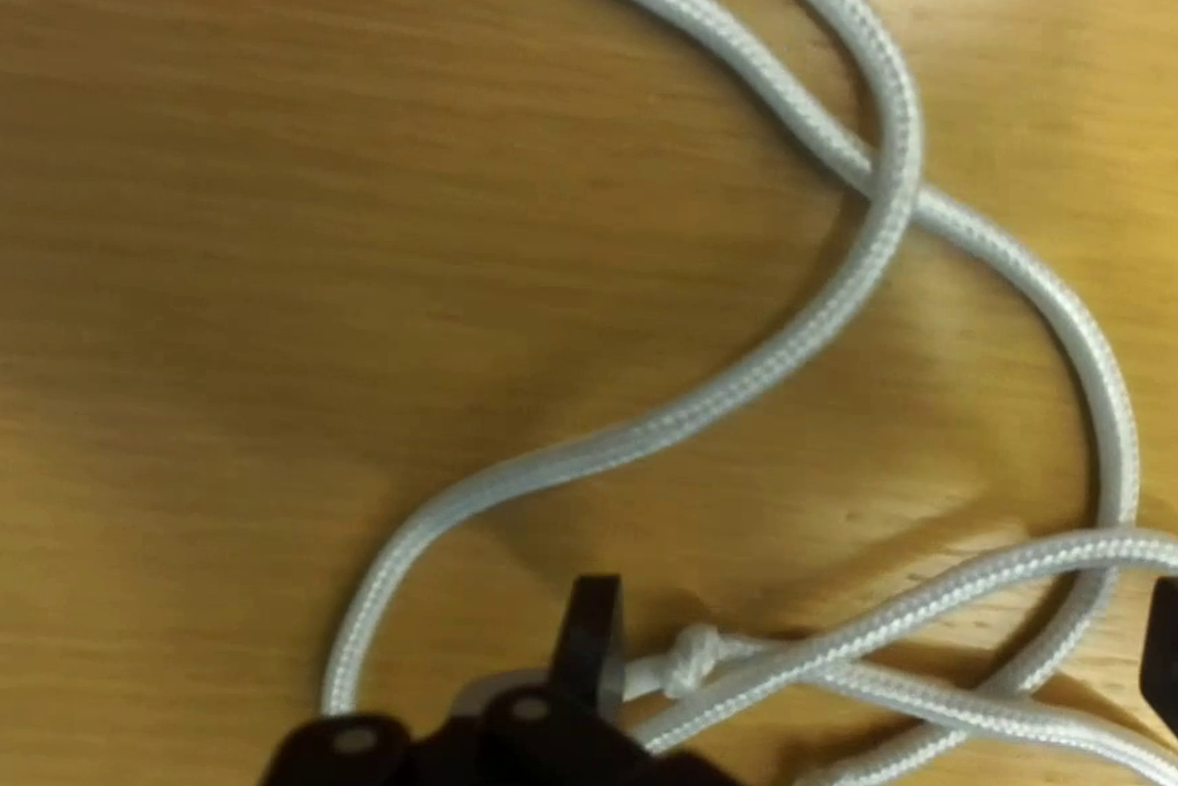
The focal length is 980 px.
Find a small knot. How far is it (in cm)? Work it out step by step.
Pixel: (695, 651)
Edge pixels: (666, 696), (712, 627)
Apparent size = √((712 - 666)² + (696 - 627)²) = 83 px
Real size ≈ 1.5 cm
Distance = focal length · real size / apparent size = 980 · 1.5 / 83 = 17.7 cm
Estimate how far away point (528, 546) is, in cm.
17.4
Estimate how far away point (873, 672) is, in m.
0.18
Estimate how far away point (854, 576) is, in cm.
17.8
